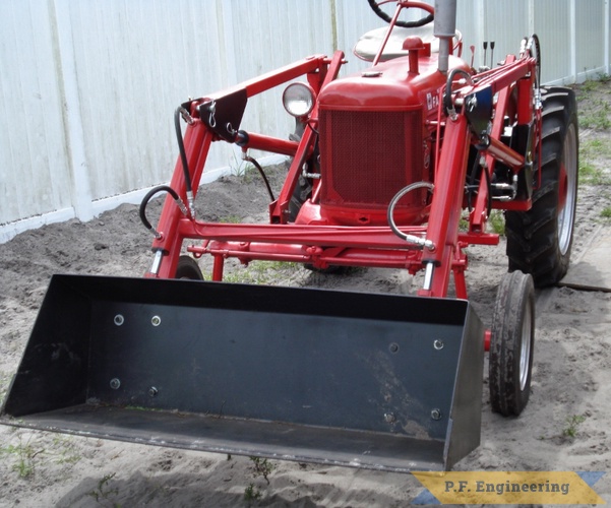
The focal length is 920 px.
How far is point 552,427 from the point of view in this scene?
3471 mm

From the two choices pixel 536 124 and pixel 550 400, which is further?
pixel 536 124

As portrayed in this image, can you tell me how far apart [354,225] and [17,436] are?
5.61 feet

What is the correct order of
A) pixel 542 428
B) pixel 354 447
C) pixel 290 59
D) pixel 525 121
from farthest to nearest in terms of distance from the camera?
pixel 290 59, pixel 525 121, pixel 542 428, pixel 354 447

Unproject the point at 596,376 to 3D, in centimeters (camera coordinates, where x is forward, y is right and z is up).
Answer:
(392, 124, -52)

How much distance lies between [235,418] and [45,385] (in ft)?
2.20

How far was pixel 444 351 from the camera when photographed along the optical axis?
2.99 meters

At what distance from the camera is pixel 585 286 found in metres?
5.06

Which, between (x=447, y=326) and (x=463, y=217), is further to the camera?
(x=463, y=217)

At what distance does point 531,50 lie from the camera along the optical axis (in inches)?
183

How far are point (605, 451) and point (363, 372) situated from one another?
94 cm

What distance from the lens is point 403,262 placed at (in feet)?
12.1

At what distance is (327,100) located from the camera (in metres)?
4.01

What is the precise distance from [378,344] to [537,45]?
2.40 meters

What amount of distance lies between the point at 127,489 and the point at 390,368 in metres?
1.00

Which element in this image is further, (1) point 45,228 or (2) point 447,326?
(1) point 45,228

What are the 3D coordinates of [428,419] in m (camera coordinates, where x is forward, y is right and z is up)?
(2.95, 0.40, -0.53)

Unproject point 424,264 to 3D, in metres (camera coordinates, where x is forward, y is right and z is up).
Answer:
(3.39, 0.44, -0.04)

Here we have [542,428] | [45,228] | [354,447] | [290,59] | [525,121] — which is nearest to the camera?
[354,447]

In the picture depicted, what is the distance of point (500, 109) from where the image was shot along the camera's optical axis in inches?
174

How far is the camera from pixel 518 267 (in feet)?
16.6

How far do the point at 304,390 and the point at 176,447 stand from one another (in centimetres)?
54

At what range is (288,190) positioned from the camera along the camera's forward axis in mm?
4453
